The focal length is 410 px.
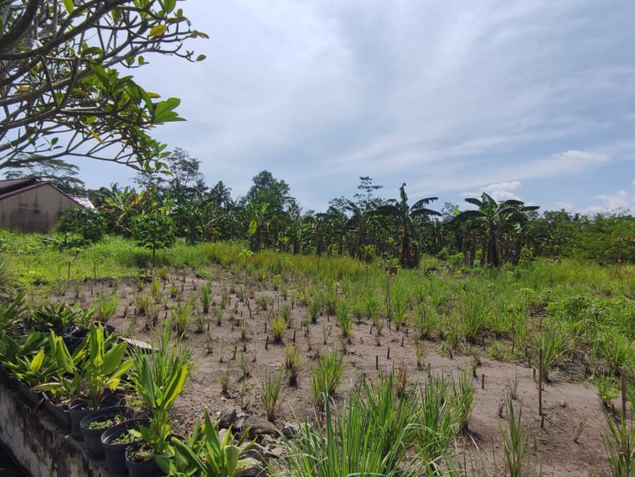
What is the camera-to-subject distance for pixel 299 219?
78.0ft

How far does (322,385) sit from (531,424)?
5.14ft

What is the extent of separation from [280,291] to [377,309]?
274 centimetres

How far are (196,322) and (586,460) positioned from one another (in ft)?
14.7

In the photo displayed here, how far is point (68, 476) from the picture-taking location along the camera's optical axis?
8.91ft

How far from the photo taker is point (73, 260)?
12.1 metres

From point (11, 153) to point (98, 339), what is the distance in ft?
5.47

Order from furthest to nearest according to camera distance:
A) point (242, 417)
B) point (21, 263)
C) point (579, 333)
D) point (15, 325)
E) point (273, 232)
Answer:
point (273, 232) → point (21, 263) → point (579, 333) → point (15, 325) → point (242, 417)

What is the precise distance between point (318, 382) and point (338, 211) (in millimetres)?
18424

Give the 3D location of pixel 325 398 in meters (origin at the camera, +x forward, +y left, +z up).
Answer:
(1.89, -0.04, -0.73)

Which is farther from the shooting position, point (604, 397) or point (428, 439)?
point (604, 397)

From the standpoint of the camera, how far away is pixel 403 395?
7.60 ft

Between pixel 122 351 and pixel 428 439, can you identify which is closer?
pixel 428 439

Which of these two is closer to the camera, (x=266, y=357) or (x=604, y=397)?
(x=604, y=397)

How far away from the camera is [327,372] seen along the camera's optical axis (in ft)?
10.5

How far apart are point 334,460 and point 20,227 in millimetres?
29509

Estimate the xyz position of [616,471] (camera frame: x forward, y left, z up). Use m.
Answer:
(1.96, -1.48, -1.15)

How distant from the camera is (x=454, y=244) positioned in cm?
2882

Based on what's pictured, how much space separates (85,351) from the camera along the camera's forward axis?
3.31 m

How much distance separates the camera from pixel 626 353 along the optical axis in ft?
12.8

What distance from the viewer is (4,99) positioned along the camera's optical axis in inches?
112

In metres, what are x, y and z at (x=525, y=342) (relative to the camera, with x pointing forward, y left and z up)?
(4.92, -2.57, -1.28)

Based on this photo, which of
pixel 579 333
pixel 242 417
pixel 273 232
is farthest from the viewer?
pixel 273 232
